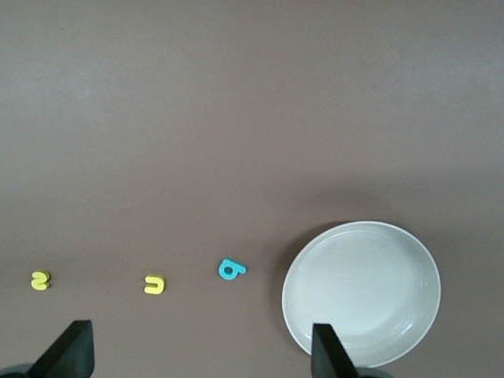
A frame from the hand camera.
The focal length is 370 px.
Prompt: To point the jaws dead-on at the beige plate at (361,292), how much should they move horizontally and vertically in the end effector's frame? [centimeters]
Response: 18.3 cm right, then 10.2 cm down

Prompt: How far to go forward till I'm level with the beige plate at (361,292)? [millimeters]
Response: 305 mm

